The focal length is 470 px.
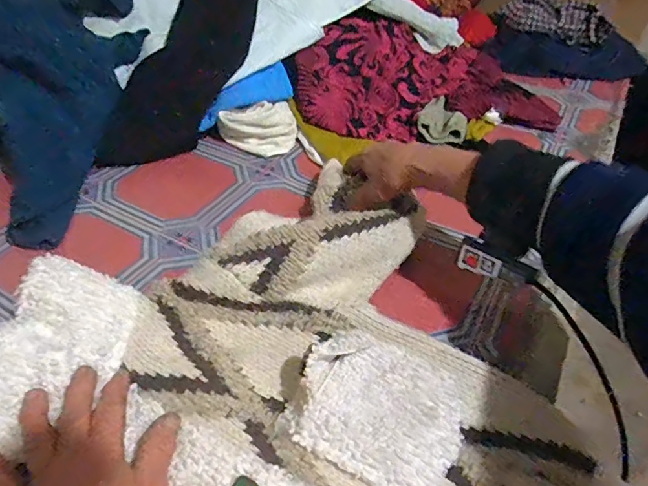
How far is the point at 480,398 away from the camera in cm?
37.1

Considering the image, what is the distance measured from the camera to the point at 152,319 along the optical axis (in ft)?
1.39

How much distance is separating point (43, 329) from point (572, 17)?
1104 millimetres

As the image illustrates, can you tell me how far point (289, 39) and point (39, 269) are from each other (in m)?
0.48

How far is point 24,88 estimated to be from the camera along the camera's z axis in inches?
25.67

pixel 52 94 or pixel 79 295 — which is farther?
pixel 52 94

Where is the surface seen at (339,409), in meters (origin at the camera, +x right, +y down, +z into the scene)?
(0.012, 0.131, 0.364)

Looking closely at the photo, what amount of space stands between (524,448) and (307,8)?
671 mm

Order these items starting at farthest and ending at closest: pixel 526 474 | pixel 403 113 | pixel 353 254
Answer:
pixel 403 113 → pixel 353 254 → pixel 526 474

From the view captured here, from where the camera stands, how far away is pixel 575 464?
0.35 m

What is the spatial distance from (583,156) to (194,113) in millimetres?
591

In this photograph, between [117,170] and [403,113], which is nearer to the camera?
[117,170]

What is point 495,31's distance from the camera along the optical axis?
3.360 feet

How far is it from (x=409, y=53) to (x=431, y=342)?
51.8cm

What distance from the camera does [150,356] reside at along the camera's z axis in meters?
0.40

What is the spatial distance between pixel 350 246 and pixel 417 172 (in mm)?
95

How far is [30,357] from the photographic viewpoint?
37.3cm

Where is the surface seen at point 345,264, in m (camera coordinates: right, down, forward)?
(0.021, 0.021, 0.447)

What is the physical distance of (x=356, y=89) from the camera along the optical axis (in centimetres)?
69.7

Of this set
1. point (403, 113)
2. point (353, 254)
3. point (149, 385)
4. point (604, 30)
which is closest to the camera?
point (149, 385)

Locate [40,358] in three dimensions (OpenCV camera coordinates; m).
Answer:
(-0.223, 0.091, 0.375)

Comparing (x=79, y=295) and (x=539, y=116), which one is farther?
(x=539, y=116)

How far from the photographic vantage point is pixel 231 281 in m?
0.42
